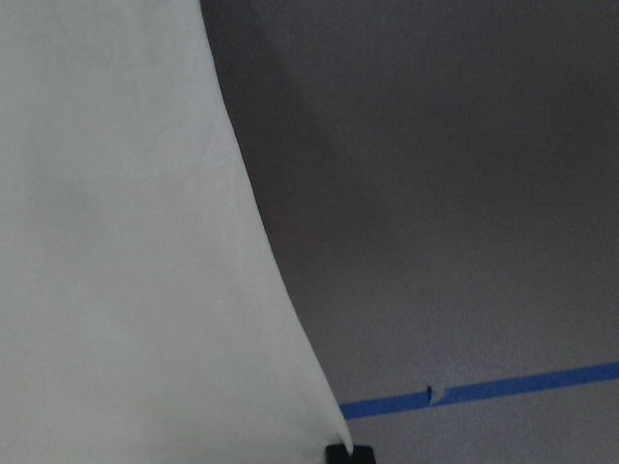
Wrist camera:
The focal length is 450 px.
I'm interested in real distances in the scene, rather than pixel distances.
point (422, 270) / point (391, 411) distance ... 83 mm.
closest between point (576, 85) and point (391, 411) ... Point (576, 85).
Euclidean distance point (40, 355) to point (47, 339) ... 10 mm.
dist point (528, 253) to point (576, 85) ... 85 mm.
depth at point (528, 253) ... 232 mm.
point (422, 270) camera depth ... 234 mm.
